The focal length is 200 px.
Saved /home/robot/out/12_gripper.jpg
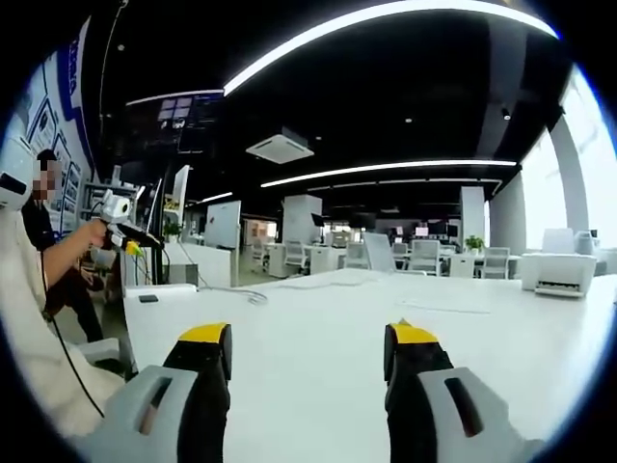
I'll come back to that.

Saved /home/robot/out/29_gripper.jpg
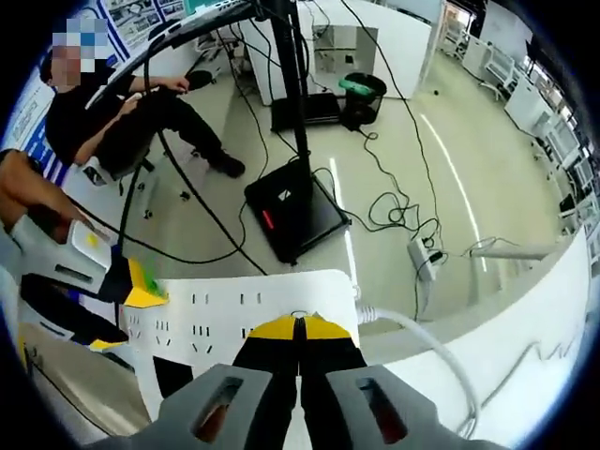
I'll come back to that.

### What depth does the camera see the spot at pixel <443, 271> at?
0.79m

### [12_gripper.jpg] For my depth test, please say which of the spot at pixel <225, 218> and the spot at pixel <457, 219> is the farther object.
The spot at pixel <457, 219>

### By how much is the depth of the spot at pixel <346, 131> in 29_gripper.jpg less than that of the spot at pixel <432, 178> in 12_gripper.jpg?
3.13m

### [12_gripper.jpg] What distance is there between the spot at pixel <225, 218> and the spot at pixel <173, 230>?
0.99m

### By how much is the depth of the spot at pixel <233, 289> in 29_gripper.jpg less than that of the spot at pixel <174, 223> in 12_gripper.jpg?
2.57m

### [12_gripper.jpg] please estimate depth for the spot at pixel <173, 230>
2.64m

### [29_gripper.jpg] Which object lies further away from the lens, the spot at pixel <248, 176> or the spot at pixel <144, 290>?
The spot at pixel <248, 176>

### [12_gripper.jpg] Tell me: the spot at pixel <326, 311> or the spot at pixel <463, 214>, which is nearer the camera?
The spot at pixel <326, 311>

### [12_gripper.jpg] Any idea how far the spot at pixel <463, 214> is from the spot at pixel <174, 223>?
6.37m

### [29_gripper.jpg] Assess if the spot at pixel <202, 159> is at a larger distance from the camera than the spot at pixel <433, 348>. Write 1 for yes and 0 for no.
1

